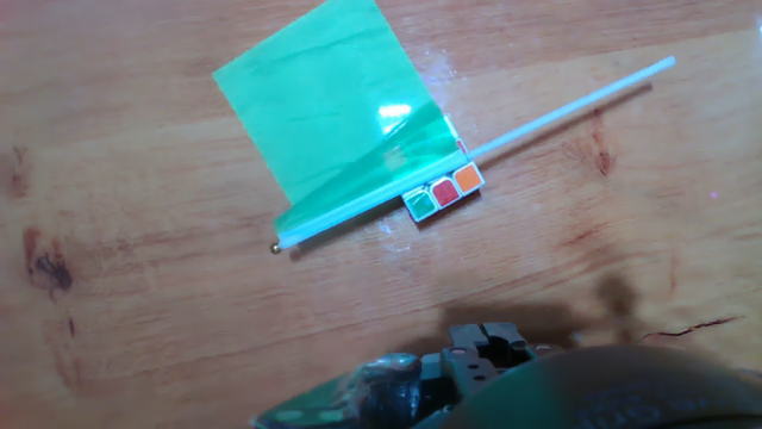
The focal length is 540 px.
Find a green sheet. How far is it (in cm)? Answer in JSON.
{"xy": [326, 93], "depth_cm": 41.1}
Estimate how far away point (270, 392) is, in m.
0.41
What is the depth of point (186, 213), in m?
0.41
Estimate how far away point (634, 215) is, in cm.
40.6
